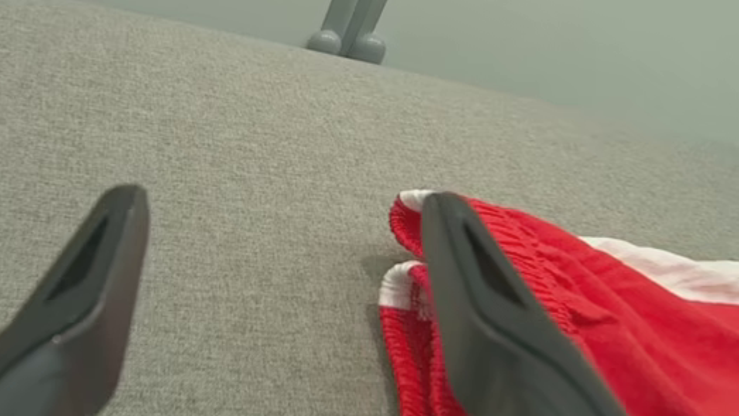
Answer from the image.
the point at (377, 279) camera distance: 29 centimetres.
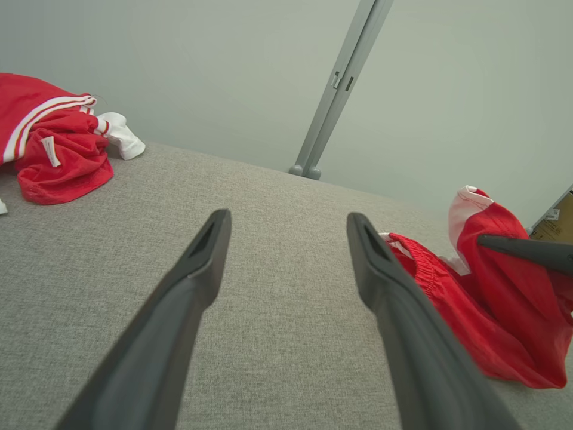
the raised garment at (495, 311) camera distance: 28 centimetres.
